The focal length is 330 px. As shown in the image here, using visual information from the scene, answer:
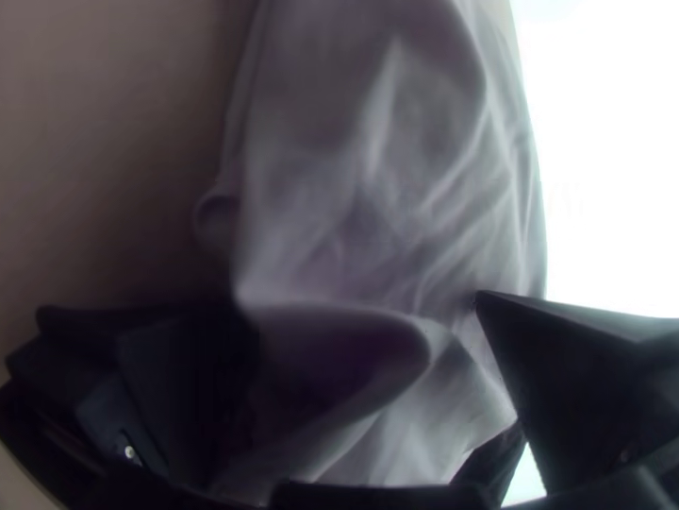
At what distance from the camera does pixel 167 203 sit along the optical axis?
74 millimetres

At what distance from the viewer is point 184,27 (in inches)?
2.54

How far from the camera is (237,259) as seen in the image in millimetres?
77

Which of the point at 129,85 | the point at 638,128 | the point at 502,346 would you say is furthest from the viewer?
the point at 638,128

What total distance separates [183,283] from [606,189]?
59.0 cm

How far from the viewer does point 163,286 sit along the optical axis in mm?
68

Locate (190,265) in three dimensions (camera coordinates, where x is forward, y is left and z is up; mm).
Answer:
(71, 35, -3)

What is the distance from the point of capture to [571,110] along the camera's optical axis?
42.0cm

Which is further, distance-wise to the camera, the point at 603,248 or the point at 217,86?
the point at 603,248

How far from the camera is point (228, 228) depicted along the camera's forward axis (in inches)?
2.95

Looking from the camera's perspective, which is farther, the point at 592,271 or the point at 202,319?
the point at 592,271

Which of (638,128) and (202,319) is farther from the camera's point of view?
(638,128)

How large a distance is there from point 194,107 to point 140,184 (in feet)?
0.081

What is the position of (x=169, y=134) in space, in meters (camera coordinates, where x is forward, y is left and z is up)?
(0.070, 0.044, 0.029)

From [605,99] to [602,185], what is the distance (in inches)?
6.36

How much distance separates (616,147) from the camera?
0.375 m

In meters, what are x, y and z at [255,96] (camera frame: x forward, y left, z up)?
(0.077, 0.024, 0.041)

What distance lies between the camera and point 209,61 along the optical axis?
0.073 meters

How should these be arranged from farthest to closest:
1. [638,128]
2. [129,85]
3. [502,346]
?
[638,128]
[502,346]
[129,85]

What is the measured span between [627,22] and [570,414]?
711mm

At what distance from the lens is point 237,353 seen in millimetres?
76
